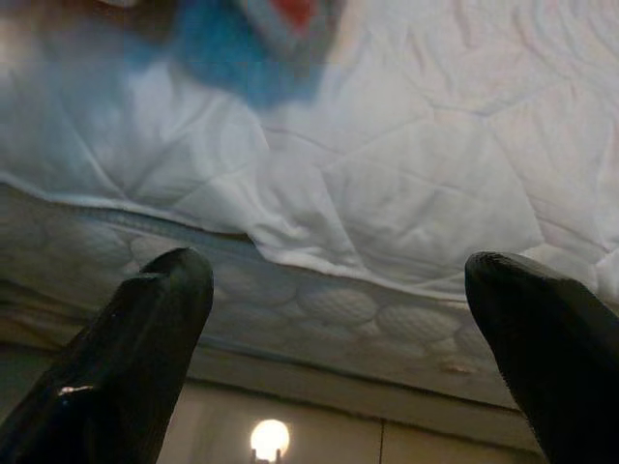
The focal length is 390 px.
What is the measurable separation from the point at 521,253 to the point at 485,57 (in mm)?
144

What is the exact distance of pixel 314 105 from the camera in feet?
0.846

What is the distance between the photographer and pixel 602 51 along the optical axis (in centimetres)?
30.1

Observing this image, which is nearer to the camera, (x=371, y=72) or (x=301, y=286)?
(x=371, y=72)

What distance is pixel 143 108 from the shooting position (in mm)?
255

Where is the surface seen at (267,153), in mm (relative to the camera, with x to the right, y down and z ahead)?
(-27, -48, 255)

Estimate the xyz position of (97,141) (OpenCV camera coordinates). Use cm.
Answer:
(-14.2, -5.7, 26.0)

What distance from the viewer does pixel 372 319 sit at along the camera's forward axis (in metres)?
0.341

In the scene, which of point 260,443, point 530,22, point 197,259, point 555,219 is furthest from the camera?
point 260,443

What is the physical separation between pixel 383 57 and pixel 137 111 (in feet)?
0.557

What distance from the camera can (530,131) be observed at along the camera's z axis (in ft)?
0.871

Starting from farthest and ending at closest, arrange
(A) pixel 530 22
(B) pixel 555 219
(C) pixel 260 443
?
(C) pixel 260 443 → (A) pixel 530 22 → (B) pixel 555 219

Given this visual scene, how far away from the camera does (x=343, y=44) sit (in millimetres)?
271

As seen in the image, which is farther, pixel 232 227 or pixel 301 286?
pixel 301 286

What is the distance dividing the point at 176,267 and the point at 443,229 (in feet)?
0.699

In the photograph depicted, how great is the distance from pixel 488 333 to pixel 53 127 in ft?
0.941

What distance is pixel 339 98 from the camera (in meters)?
0.259

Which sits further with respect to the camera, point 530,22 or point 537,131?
point 530,22

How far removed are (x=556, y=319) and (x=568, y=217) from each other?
22.9 cm

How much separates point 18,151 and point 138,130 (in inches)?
3.47

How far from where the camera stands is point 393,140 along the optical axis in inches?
10.10

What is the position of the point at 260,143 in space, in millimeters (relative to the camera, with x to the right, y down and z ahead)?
(-32, -55, 255)

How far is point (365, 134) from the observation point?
0.840 ft
